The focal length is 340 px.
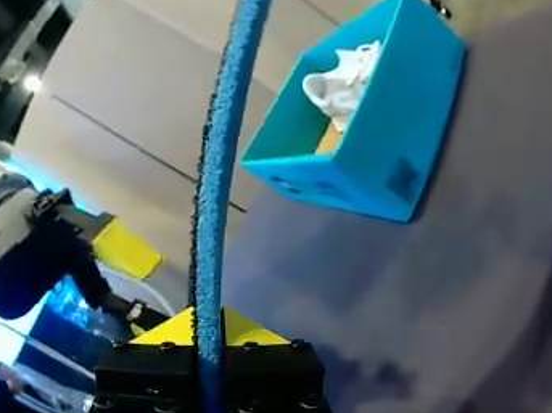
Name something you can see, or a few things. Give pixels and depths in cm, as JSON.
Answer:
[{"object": "insole", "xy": [229, 127], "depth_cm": 7.8}]

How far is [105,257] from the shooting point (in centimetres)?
18.7

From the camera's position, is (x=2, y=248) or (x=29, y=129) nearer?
(x=2, y=248)

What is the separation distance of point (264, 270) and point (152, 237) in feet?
4.808

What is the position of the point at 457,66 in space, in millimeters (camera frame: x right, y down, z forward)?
(282, -198, 425)

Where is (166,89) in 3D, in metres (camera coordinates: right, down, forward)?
(-0.571, -0.630, 1.663)

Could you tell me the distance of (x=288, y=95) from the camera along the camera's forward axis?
708 millimetres

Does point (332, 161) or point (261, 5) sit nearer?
point (261, 5)

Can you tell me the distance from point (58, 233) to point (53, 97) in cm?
182.1

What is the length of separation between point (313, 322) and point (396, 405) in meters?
0.199

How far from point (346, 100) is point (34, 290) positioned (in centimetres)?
52.2

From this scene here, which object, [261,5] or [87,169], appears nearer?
[261,5]

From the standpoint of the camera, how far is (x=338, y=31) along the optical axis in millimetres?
561

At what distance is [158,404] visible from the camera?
6.5 cm

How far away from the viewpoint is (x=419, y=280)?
0.346 meters

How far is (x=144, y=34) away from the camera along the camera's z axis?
60.21 inches

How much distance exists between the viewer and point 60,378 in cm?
192.6

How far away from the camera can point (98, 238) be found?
0.609ft
